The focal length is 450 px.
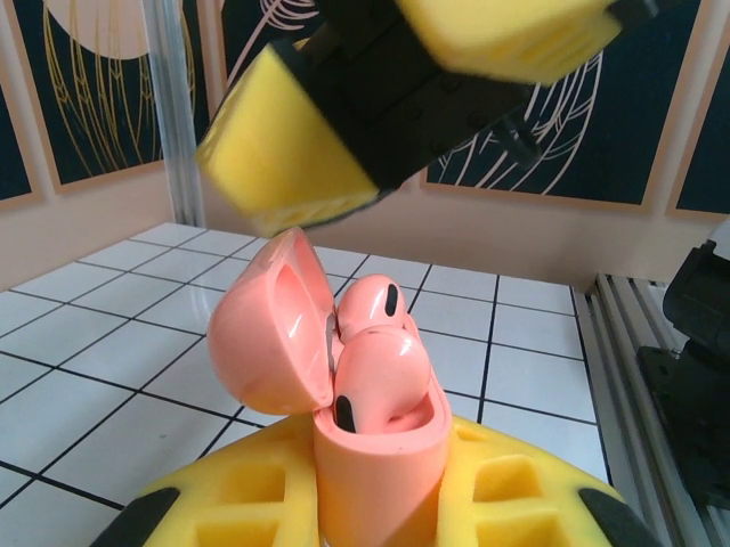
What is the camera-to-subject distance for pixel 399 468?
6.0 cm

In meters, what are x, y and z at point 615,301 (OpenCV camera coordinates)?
(0.350, 0.035, 0.620)

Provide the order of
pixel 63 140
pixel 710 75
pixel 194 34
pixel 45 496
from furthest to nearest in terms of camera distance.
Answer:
pixel 194 34 → pixel 63 140 → pixel 710 75 → pixel 45 496

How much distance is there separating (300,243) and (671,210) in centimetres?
69.3

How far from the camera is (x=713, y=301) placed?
335 millimetres

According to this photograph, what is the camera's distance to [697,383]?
375 mm

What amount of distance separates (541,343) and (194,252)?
518mm

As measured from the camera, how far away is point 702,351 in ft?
1.23

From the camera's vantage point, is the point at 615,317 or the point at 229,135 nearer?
the point at 229,135

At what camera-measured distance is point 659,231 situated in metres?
0.64

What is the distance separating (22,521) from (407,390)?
1.160 feet

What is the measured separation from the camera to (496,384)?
436 millimetres

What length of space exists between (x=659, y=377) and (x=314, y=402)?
48.8 cm

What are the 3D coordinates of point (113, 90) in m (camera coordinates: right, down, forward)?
(-0.381, -0.284, 0.683)

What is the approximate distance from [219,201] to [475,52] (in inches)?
33.01

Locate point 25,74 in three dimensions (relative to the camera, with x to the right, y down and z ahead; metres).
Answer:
(-0.422, -0.252, 0.559)

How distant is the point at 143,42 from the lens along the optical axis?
72.3 cm

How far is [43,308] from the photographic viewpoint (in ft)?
1.76

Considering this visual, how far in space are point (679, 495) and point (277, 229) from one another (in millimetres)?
368

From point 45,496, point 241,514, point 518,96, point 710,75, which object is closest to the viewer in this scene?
point 241,514

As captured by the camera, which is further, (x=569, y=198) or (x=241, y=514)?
(x=569, y=198)

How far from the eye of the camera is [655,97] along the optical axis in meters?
0.58

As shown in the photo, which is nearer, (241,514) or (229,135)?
(241,514)
